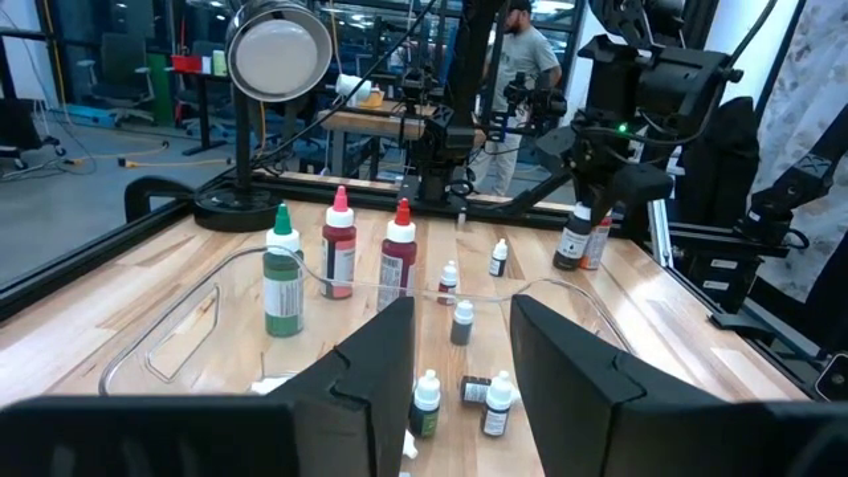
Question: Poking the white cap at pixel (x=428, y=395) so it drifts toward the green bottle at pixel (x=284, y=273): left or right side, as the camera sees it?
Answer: Right.

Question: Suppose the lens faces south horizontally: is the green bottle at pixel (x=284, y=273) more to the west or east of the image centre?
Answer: East.

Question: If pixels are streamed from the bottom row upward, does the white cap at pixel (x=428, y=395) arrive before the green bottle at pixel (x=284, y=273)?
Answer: Yes.

